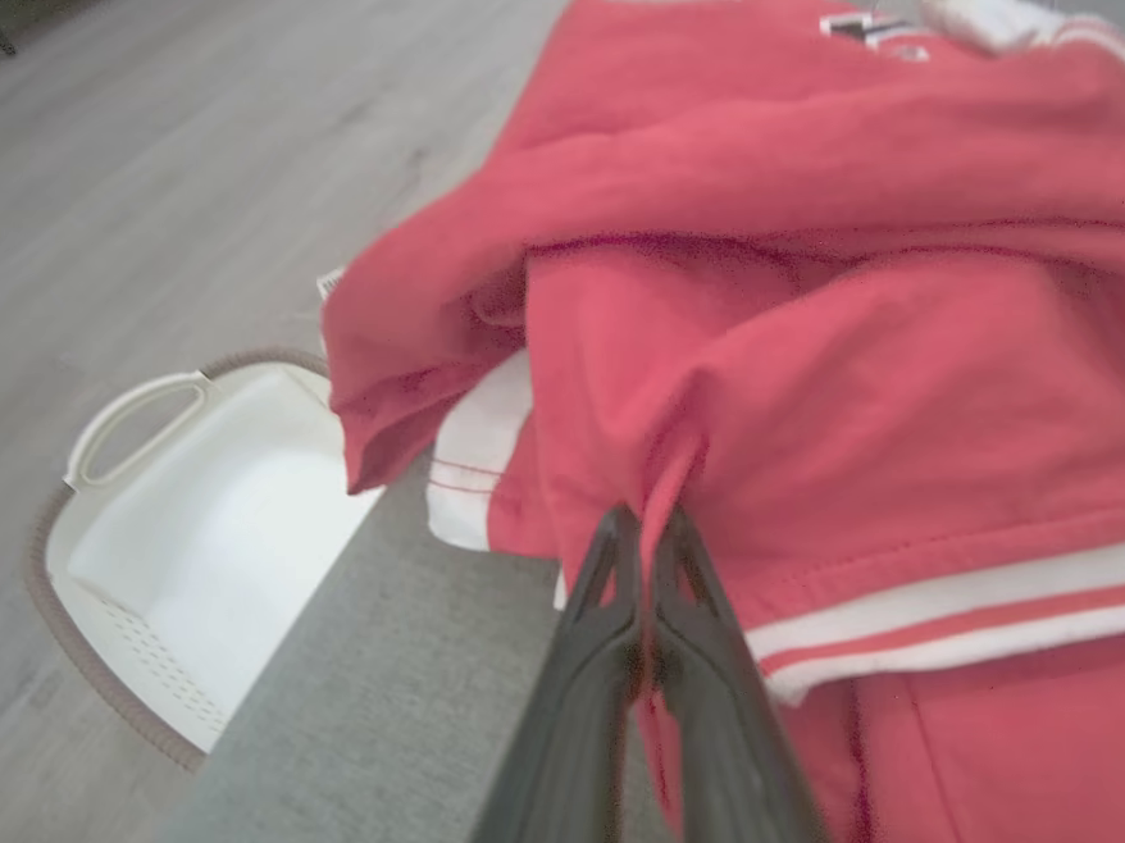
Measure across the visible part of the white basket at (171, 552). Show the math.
Physical span ≈ 25.2 cm
Endpoints: (88, 679), (303, 354)
Span in the image = sqrt((303 - 88)^2 + (679 - 354)^2) = 390 px
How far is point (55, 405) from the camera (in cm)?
68.1
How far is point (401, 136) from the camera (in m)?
0.90
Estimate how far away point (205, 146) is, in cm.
92.3
